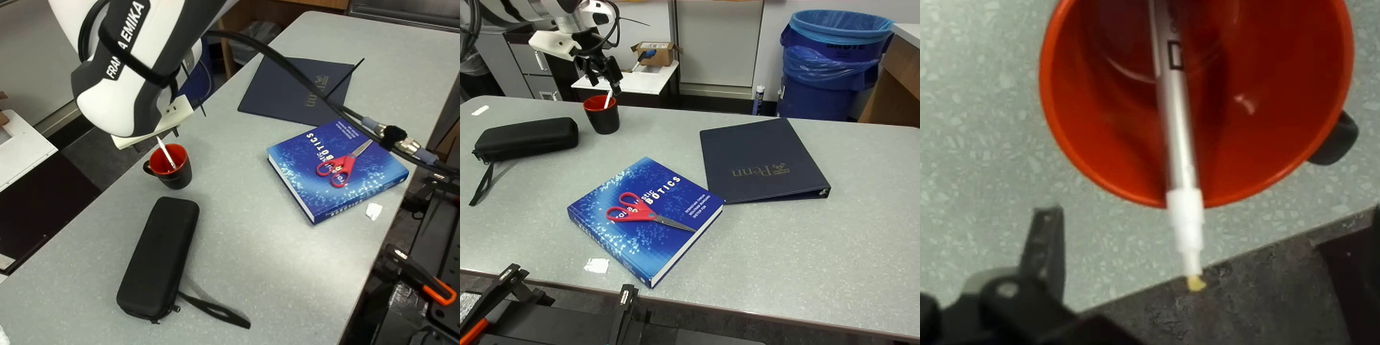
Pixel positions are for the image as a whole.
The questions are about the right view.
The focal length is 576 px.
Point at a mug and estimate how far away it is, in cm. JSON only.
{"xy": [1287, 69], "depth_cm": 19.5}
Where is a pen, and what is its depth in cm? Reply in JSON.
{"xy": [1175, 108], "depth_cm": 18.5}
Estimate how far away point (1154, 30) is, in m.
0.196
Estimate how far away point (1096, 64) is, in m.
0.225
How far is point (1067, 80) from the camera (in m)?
0.183
